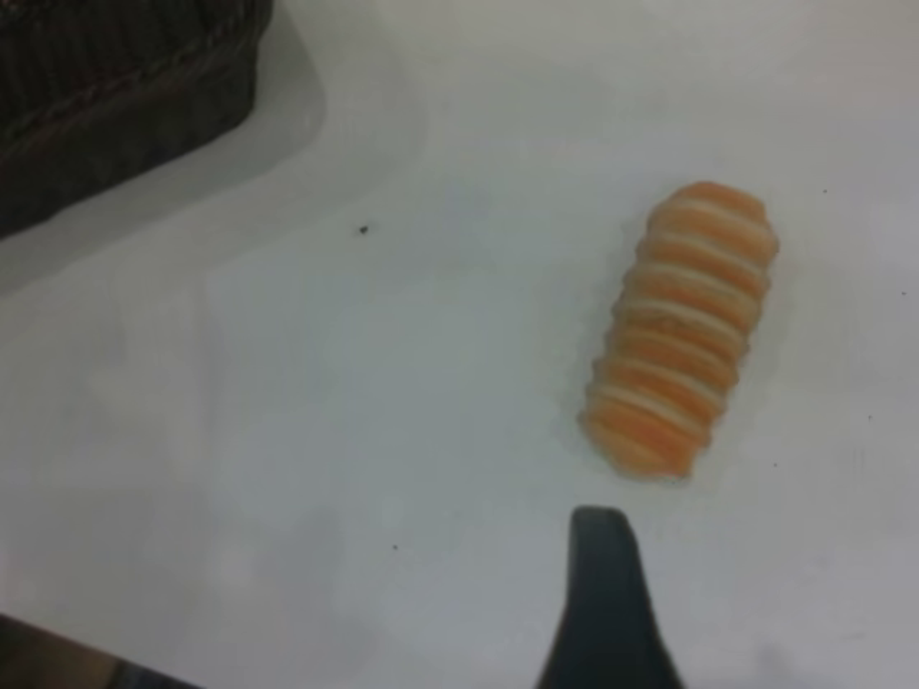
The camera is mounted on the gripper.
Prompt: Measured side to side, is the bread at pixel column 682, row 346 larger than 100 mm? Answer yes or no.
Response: no

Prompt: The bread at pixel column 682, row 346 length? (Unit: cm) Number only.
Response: 14.7

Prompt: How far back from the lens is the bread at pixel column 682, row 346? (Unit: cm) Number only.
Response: 38.9

